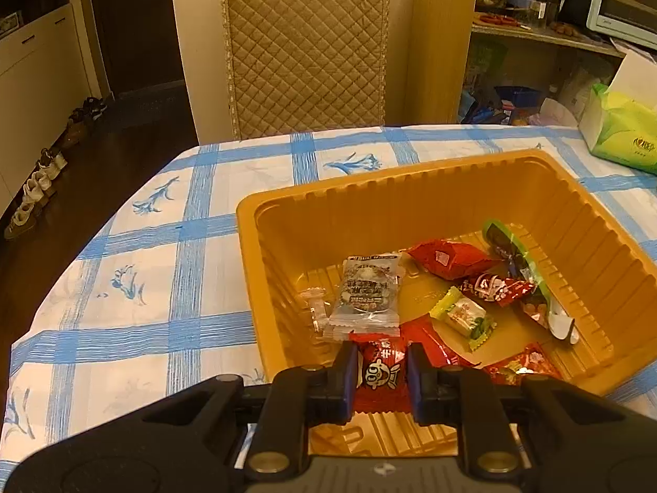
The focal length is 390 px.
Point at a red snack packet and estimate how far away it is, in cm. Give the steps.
Pixel: (450, 260)
Edges: (409, 254), (490, 267)
Span in pixels = sqrt((490 - 409)**2 + (267 - 254)**2) = 82 px
Physical span ~ 6.4 cm
Depth = focal length * physical span / span in pixels = 390 * 6.4 / 82 = 30.4 cm
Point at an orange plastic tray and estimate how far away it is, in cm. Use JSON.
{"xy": [299, 234], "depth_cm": 28.9}
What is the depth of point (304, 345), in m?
0.245
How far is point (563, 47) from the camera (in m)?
1.172
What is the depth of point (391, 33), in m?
1.106
